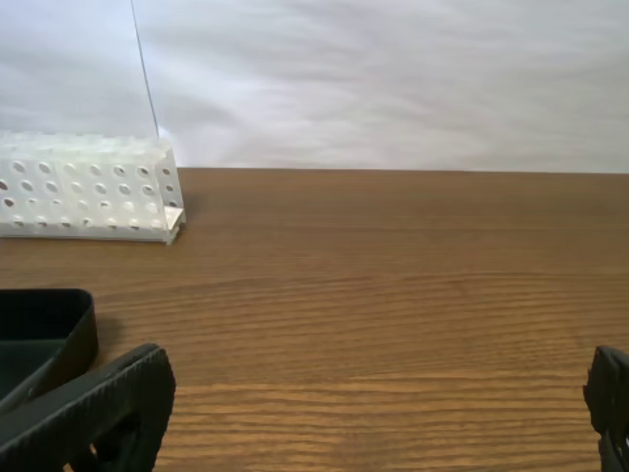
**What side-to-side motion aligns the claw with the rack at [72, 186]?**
31.5 centimeters to the left

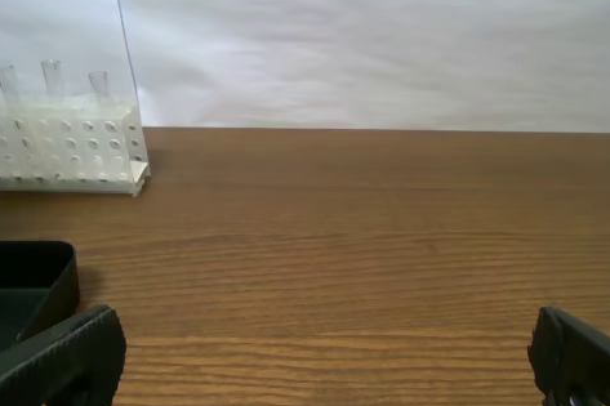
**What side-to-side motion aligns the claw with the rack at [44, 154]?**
30.8 centimeters to the left

